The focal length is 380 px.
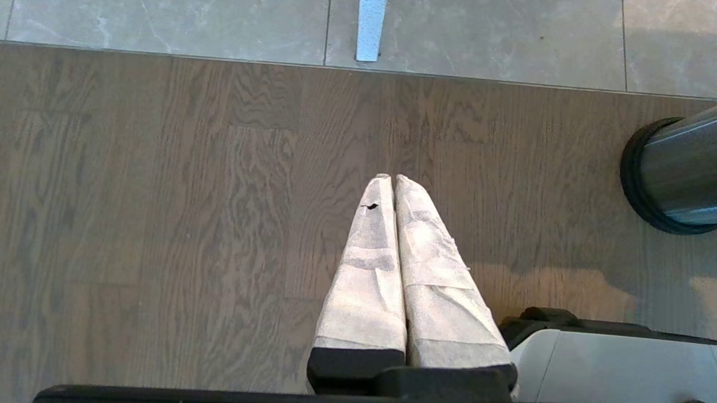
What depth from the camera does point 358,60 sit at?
746 millimetres

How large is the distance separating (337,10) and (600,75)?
54.8 cm

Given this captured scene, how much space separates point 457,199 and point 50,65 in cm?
81.0

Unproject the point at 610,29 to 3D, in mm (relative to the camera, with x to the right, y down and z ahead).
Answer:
(521, -357, 784)

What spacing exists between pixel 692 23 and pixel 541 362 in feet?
2.701

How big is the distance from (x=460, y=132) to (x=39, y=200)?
0.784 m

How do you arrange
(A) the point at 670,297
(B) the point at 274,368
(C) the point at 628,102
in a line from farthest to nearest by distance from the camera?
1. (C) the point at 628,102
2. (A) the point at 670,297
3. (B) the point at 274,368

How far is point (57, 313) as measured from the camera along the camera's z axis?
0.647m

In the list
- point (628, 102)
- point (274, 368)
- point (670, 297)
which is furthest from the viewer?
point (628, 102)

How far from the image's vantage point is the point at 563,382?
1.412ft

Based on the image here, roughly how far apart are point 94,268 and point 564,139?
90.6 centimetres

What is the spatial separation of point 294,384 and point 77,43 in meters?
0.758

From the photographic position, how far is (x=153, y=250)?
66.8 cm

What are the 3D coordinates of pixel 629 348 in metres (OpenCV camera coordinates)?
(0.315, 0.170, 0.433)

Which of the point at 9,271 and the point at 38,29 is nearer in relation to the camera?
the point at 9,271

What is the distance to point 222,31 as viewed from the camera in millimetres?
742

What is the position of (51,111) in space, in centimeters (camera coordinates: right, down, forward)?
(-57.2, -16.7, 69.8)

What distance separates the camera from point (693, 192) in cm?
61.9

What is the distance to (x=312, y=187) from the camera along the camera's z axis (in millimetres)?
702

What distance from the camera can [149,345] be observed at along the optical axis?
0.644 m

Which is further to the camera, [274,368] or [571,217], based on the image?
[571,217]

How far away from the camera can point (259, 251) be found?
0.678 metres
